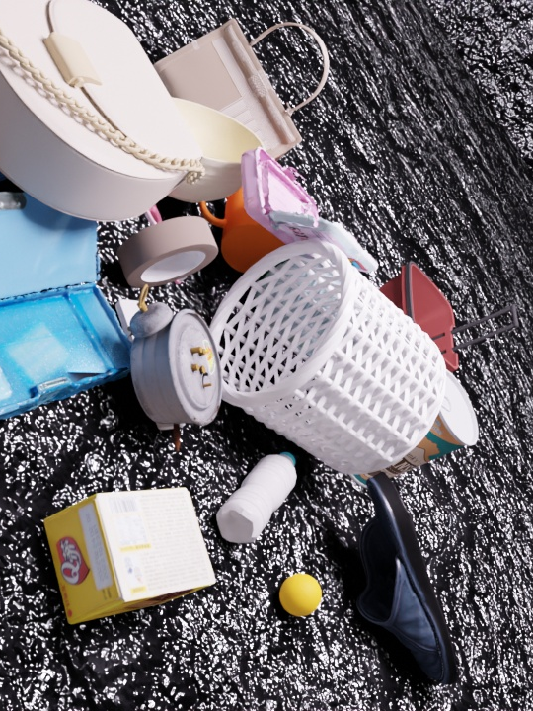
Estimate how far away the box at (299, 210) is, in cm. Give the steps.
Endpoints: (246, 152), (372, 277)
Real size ≈ 19.4 cm
Size in pixels = sqrt((372 - 246)^2 + (277 - 152)^2) = 177 px
Focal length ≈ 910 px
Depth = focal length * real size / size in pixels = 910 * 19.4 / 177 = 99.7 cm
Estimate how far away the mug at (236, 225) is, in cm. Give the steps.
Endpoints: (199, 203), (246, 270)
Real size ≈ 9.7 cm
Size in pixels = sqrt((246 - 199)^2 + (270 - 203)^2) = 82 px
Depth = focal length * real size / size in pixels = 910 * 9.7 / 82 = 107.6 cm
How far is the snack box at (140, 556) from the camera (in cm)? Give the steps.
Endpoints: (55, 567), (200, 531)
Real size ≈ 11.6 cm
Size in pixels = sqrt((200 - 55)^2 + (567 - 531)^2) = 149 px
Depth = focal length * real size / size in pixels = 910 * 11.6 / 149 = 70.8 cm
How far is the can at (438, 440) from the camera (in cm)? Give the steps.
Endpoints: (454, 374), (389, 476)
Real size ≈ 14.6 cm
Size in pixels = sqrt((454 - 389)^2 + (476 - 374)^2) = 121 px
Depth = focal length * real size / size in pixels = 910 * 14.6 / 121 = 109.8 cm
